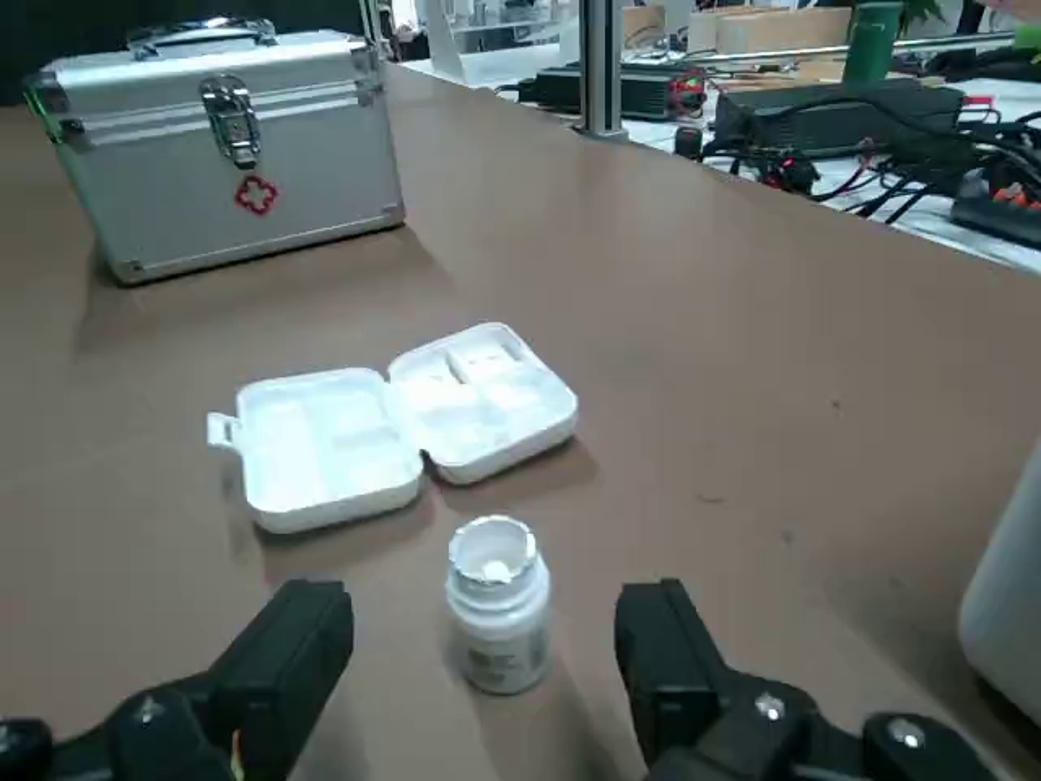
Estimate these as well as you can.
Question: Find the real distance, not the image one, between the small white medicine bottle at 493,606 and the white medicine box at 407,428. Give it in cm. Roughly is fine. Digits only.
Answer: 14

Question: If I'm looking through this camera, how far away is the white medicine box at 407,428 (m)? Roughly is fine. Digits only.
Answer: 0.31

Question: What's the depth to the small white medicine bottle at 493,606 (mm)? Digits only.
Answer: 186

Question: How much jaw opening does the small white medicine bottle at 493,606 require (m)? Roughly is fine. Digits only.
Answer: 0.03

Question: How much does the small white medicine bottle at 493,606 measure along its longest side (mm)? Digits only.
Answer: 60

